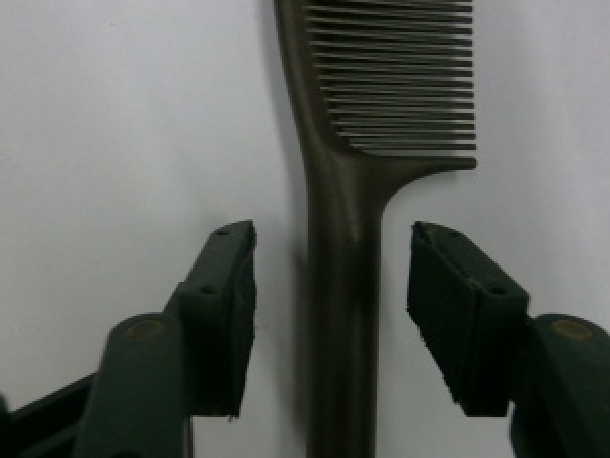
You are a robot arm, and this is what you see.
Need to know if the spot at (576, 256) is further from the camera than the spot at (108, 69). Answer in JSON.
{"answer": true}
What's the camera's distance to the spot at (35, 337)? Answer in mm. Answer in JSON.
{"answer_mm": 114}
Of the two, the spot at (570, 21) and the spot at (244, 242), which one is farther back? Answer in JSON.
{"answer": "spot at (570, 21)"}
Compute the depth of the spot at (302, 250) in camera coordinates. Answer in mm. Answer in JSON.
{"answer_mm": 119}
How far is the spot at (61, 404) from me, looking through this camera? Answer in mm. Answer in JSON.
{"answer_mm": 61}
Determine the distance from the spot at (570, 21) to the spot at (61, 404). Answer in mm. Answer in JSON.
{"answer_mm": 146}
